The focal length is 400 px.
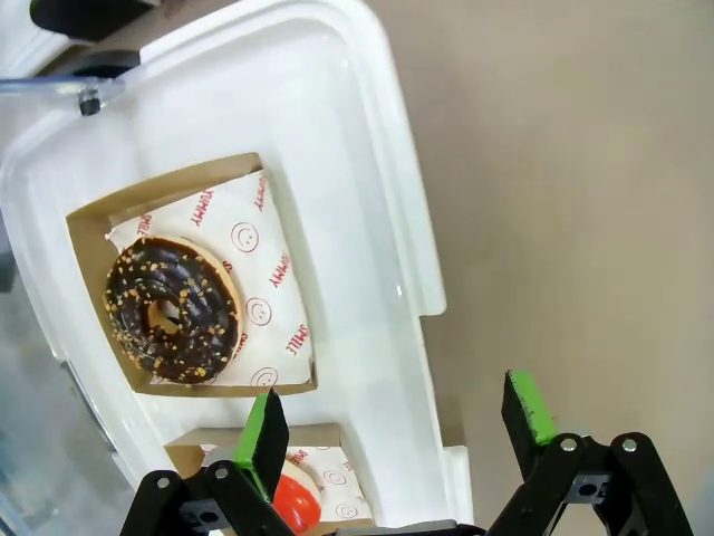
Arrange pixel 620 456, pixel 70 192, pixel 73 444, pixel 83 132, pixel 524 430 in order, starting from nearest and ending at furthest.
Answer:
pixel 620 456, pixel 524 430, pixel 83 132, pixel 70 192, pixel 73 444

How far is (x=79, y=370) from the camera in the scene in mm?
274

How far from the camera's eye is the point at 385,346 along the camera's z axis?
23.8 cm

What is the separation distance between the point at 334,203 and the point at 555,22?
16.0cm

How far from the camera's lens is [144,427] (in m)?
0.294

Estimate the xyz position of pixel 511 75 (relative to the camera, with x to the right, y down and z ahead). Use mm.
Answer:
(81, -103, 184)

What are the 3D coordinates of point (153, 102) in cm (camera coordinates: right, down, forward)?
(-11.9, -10.0, 20.3)

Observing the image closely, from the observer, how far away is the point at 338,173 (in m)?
0.208

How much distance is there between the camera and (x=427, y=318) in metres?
0.235

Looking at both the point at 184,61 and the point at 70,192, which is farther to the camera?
the point at 70,192

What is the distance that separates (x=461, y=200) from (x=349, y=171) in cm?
6.1

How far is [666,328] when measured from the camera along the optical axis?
215 millimetres

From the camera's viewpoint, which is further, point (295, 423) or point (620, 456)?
point (295, 423)

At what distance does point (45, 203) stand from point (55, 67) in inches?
4.06

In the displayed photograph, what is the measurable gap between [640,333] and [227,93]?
293mm

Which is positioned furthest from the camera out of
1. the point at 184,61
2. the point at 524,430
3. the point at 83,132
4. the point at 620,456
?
the point at 83,132

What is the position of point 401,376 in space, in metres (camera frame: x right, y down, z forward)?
(0.028, 0.064, 0.243)

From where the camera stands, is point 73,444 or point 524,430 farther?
point 73,444

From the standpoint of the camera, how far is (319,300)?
23.4 cm

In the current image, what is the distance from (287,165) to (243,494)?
0.546ft

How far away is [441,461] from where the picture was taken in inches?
9.47

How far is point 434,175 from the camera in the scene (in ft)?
0.680
